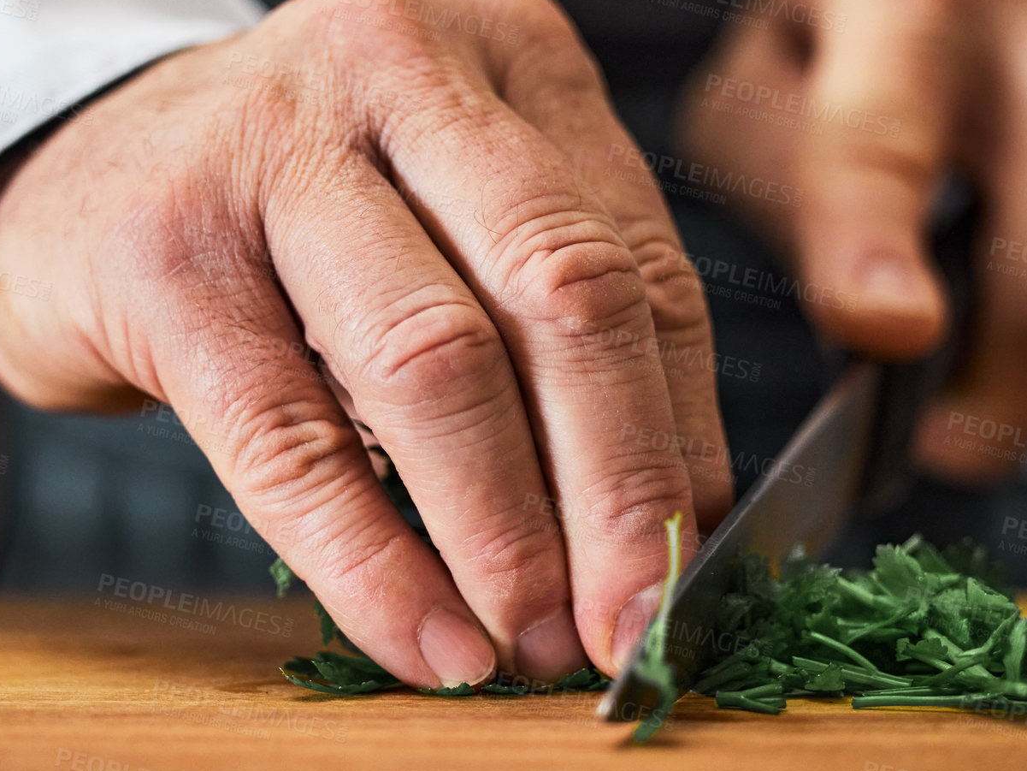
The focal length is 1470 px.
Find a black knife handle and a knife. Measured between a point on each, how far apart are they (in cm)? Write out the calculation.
Black knife handle: pixel (932, 367), depth ~ 32.1 cm
Knife: pixel (815, 475), depth ~ 25.0 cm
Difference in the image plane ~ 4.0 cm
Depth difference = 32.1 - 25.0 = 7.1 cm
Total distance = sqrt(difference in the image plane**2 + depth difference**2) = sqrt(4.0**2 + 7.1**2) = 8.1 cm
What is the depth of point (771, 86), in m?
0.373
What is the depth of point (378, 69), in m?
0.216
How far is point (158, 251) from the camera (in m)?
0.209
